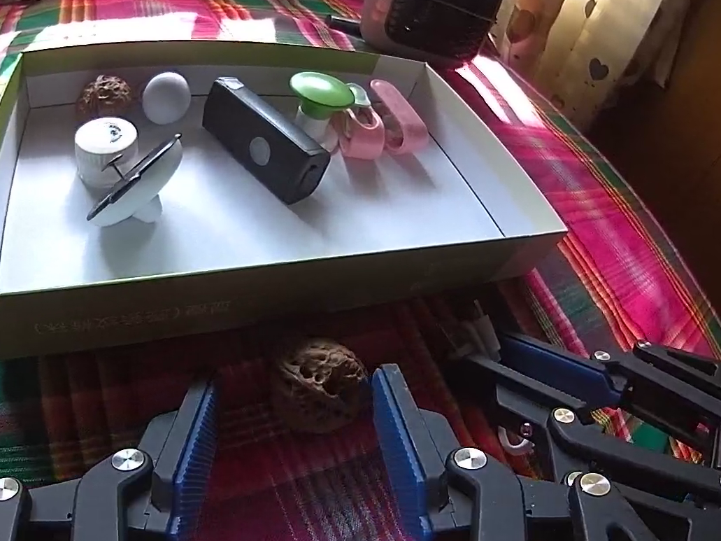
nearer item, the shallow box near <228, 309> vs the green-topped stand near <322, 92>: shallow box
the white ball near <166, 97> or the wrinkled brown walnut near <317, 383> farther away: white ball
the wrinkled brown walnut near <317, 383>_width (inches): 1.0
